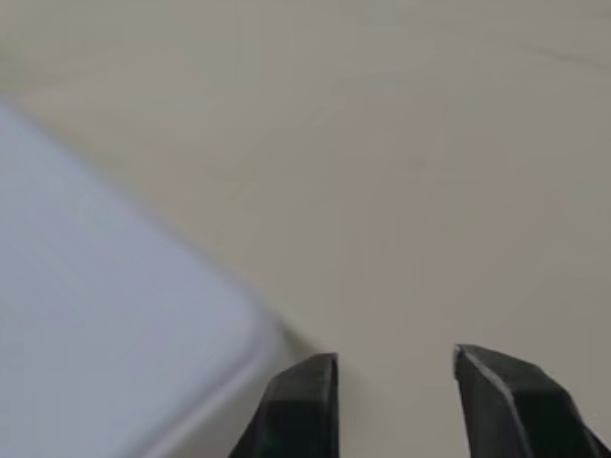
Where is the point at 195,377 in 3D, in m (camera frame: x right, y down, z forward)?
(-0.023, 0.031, 0.145)

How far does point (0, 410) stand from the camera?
0.502ft

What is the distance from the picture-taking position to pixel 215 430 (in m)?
0.14

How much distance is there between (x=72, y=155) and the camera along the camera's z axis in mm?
225

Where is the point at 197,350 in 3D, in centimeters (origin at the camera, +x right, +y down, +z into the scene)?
(-2.3, 2.6, 15.0)

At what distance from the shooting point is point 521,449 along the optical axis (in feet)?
0.22

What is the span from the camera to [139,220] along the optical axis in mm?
189

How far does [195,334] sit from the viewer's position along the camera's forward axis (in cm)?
15.3

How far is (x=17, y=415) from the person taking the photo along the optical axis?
0.15 metres

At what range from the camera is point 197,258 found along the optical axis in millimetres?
172

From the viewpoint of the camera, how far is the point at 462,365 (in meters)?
0.09

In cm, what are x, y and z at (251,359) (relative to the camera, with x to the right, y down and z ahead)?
(-1.1, 2.7, 14.6)
